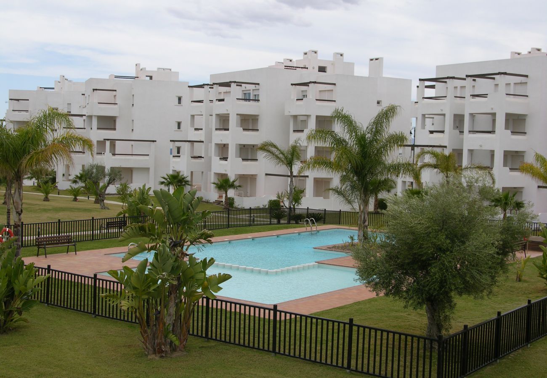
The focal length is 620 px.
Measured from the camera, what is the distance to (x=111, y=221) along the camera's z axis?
28891 mm

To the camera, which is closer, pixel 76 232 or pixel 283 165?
pixel 76 232

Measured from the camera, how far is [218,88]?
5109cm

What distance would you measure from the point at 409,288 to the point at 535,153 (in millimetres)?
32261

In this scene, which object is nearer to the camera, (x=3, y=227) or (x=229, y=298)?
(x=3, y=227)

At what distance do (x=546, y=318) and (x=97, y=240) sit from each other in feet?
62.3

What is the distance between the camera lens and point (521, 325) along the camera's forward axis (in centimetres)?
1287

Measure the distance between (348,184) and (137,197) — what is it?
10701mm

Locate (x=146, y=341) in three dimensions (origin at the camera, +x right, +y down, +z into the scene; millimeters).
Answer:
(-2404, 2889, 11641)

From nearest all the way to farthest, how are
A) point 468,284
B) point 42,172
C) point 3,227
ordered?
point 468,284 → point 3,227 → point 42,172

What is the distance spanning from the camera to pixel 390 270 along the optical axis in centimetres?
1170

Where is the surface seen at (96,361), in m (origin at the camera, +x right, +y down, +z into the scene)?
(-3.16, 3.10, 11.03)

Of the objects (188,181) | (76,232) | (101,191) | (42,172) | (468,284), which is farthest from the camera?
(188,181)

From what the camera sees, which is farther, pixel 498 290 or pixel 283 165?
pixel 283 165

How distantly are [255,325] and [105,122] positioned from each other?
52.5m

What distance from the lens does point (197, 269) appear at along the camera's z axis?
11.4 m

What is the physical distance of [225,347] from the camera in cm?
1219

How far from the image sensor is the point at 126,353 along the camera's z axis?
1163cm

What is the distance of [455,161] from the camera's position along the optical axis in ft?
123

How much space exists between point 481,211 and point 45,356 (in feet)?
28.3

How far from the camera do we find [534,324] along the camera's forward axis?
44.0ft

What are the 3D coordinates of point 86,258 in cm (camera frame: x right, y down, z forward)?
(-678, 253, 2239)

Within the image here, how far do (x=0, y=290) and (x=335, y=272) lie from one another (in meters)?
13.0
